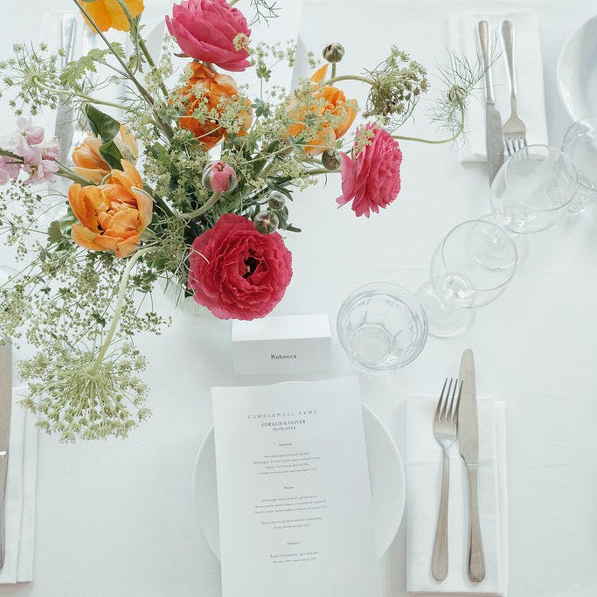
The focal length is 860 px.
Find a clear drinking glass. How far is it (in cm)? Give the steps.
Pixel: (467, 274)
Edge pixels: (430, 333), (498, 225)
Apparent size = sqrt((498 - 430)^2 + (333 - 225)^2) = 128 px
Physical size ≈ 13.3 cm
Depth = focal length * physical size / apparent size = 860 * 13.3 / 128 = 89.4 cm
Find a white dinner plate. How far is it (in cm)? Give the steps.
Pixel: (378, 485)
Edge pixels: (192, 494), (404, 482)
Apparent size = sqrt((404 - 192)^2 + (494 - 482)^2) = 212 px
Physical size ≈ 20.1 cm
Depth = focal length * physical size / apparent size = 860 * 20.1 / 212 = 81.5 cm
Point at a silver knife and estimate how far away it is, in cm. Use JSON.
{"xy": [2, 451], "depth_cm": 84.5}
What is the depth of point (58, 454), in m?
0.867
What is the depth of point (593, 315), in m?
0.896
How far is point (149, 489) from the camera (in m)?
0.860
